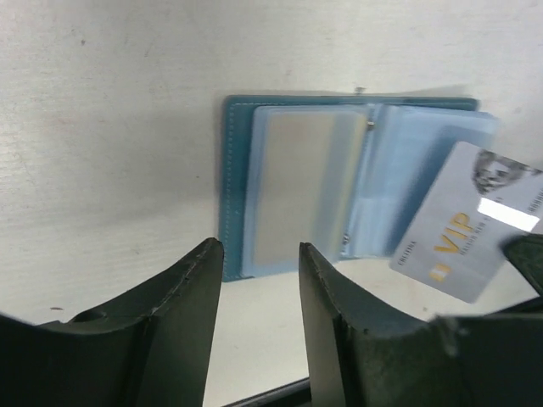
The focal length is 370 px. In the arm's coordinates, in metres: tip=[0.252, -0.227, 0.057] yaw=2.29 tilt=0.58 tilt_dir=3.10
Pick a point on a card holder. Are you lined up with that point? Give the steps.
Card holder: at (234, 186)
Where the gripper would land: (225, 203)
Gap right in the picture ≈ 0.005 m
Gap up in the picture ≈ 0.009 m
Picture right, in the arm's axes = (cos(yaw), sin(yaw)) = (cos(2.29), sin(2.29)) = (-0.659, 0.752)
Picture up, in the arm's axes = (-sin(yaw), cos(yaw)) = (-0.752, -0.659)
Move = gap right · picture right + gap up · picture up = 0.005 · (-0.659, 0.752) + 0.009 · (-0.752, -0.659) = (-0.010, -0.002) m
Target = tip + move = (0.252, -0.227) + (-0.010, -0.002) = (0.242, -0.229) m
Length of the move = √((-0.010)² + (-0.002)²) = 0.010 m
Lined up (within 0.02 m)? 0.010 < 0.02, so yes
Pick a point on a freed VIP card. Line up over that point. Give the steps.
Freed VIP card: at (469, 224)
Where the gripper would land: (225, 203)
Gap right in the picture ≈ 0.124 m
Gap up in the picture ≈ -0.016 m
Picture right, in the arm's axes = (cos(yaw), sin(yaw)) = (cos(2.29), sin(2.29)) = (-0.659, 0.752)
Picture up, in the arm's axes = (-sin(yaw), cos(yaw)) = (-0.752, -0.659)
Move = gap right · picture right + gap up · picture up = 0.124 · (-0.659, 0.752) + (-0.016) · (-0.752, -0.659) = (-0.070, 0.104) m
Target = tip + move = (0.252, -0.227) + (-0.070, 0.104) = (0.182, -0.123) m
Length of the move = √((-0.070)² + 0.104²) = 0.125 m
Lined up before moving (within 0.02 m)? 0.125 ≥ 0.02, so no
